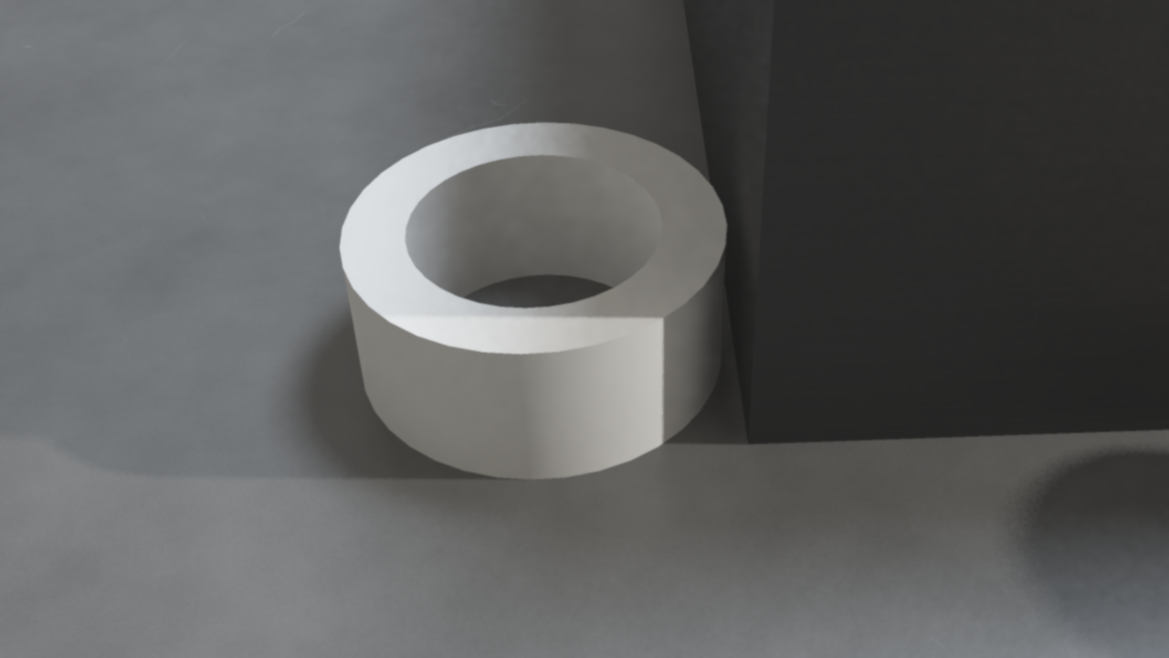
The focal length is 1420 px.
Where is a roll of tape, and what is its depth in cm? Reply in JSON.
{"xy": [541, 360], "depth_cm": 37.9}
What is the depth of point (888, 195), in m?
0.360
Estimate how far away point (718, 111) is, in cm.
47.5
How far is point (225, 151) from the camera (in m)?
0.546
